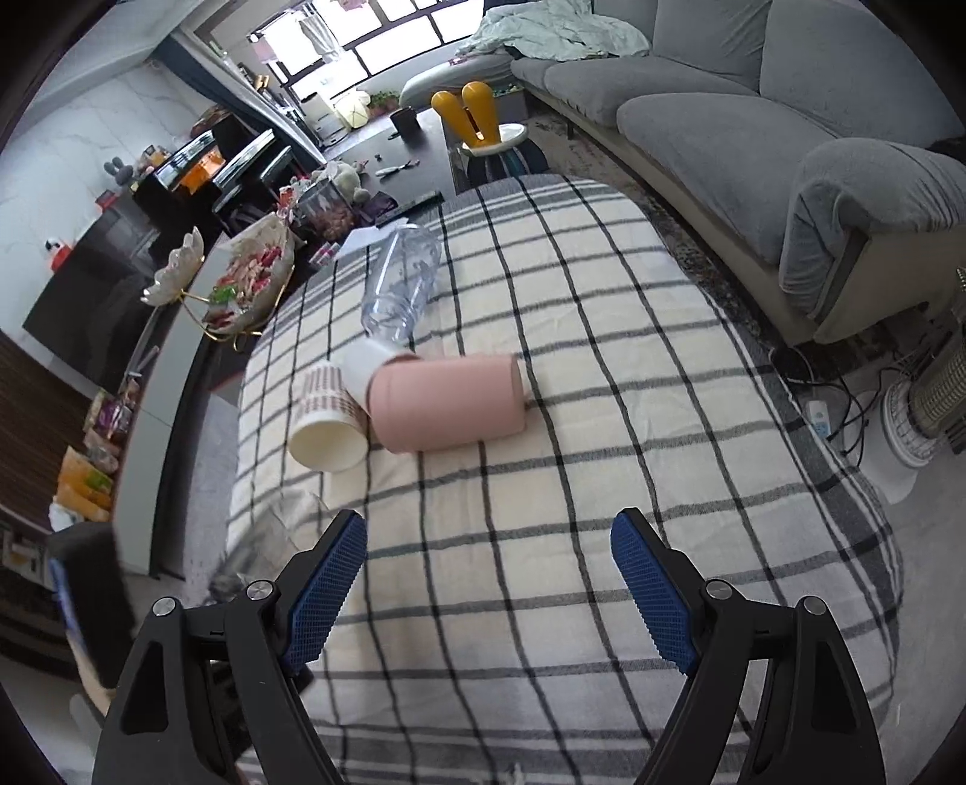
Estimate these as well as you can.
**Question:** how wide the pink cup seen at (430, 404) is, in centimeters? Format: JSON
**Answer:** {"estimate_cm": 6.4}

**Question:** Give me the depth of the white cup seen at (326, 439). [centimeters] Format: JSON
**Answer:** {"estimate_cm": 30.1}

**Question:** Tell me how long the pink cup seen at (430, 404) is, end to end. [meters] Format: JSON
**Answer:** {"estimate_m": 0.111}

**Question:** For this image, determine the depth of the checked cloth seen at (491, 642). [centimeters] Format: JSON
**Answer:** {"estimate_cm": 22.5}

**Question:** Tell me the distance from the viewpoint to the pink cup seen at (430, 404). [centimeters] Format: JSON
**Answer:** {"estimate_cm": 25.7}

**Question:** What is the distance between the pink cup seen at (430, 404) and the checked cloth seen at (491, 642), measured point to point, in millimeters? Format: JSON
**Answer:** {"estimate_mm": 173}

